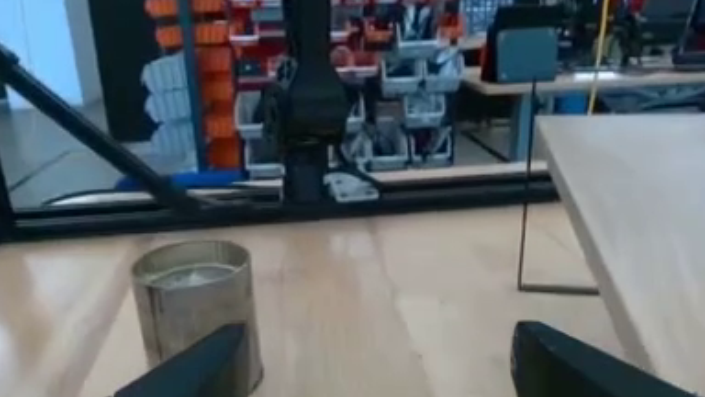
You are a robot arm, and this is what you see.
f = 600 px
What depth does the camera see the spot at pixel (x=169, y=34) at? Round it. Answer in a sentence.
It's roughly 2.4 metres from the lens.
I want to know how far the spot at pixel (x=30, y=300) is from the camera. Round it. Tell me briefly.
Around 0.5 metres.
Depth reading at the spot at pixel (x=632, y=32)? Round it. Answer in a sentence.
It's 2.5 metres away.
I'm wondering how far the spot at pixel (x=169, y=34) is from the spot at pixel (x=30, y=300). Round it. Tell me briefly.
Straight line: 2.1 metres.
